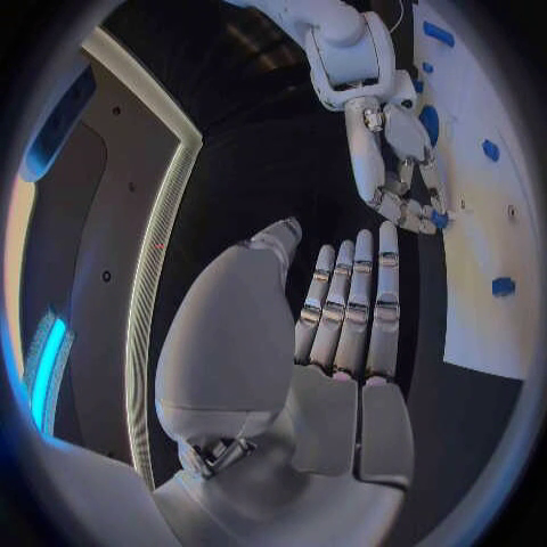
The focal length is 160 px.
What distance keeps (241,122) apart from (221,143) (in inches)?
9.17

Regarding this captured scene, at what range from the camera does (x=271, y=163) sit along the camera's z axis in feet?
2.707

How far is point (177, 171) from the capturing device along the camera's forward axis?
124.2 cm

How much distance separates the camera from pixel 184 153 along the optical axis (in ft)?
4.208

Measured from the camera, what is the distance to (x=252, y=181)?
0.860 meters

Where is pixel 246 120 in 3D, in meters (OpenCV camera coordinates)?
(-0.254, -1.070, 1.090)

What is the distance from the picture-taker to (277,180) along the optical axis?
2.550ft

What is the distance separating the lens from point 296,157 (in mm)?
756

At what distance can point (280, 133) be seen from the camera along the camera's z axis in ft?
2.813

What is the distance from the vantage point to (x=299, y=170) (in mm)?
730

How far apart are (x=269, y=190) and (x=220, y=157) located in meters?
0.677

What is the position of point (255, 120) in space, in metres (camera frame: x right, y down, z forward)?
(-0.163, -1.002, 1.028)

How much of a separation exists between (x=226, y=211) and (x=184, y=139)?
1109mm

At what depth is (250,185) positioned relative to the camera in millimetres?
861

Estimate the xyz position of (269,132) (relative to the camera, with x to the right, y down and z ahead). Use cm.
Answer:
(-4.4, -78.1, 91.0)
